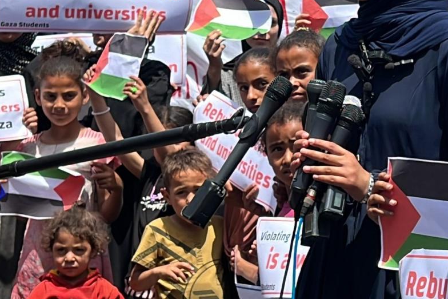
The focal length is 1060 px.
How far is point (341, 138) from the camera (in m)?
2.711
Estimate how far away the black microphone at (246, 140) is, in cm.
272.1
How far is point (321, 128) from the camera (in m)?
2.676
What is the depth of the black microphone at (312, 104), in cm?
271.1
